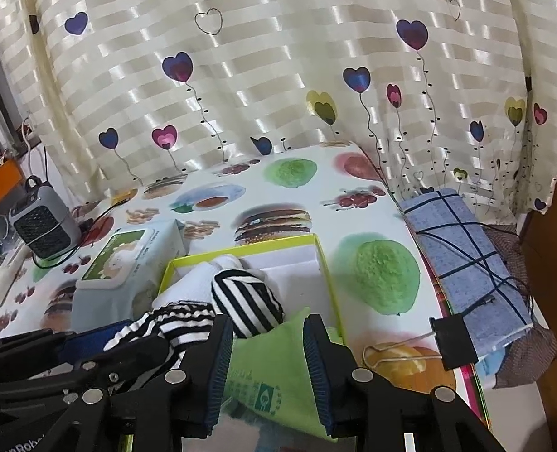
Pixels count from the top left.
[request] Can you tell how much farther the camera is from the folded blue checked cloth @ 462,257 than from the black binder clip @ 455,343?
A. 574 millimeters
B. 122 millimeters
C. 265 millimeters
[reply] C.
[request] Can you tell how much farther the camera is from point 478,145 than from point 419,345?
A. 300 millimeters
B. 169 millimeters
[reply] A.
[request] Can you tell how much farther the camera is from point 420,321 than from the green cloth @ 267,357?
A. 20 millimeters
B. 43 millimeters
[reply] B.
[request] Can you tell how much farther the camera is from point 59,199 than from point 113,354?
A. 138 millimeters
B. 256 millimeters
[reply] B.
[request] how far apart the green cloth @ 267,357 and point 59,199
A. 437 millimeters
B. 731 millimeters
[reply] A.
[request] Find the distance between the folded blue checked cloth @ 462,257 and the black binder clip @ 455,343.
A. 336 millimeters
B. 632 millimeters
[reply] A.
[request] Please report the distance between the lens and point 147,325.
A. 158 millimeters
B. 237 millimeters
[reply] A.
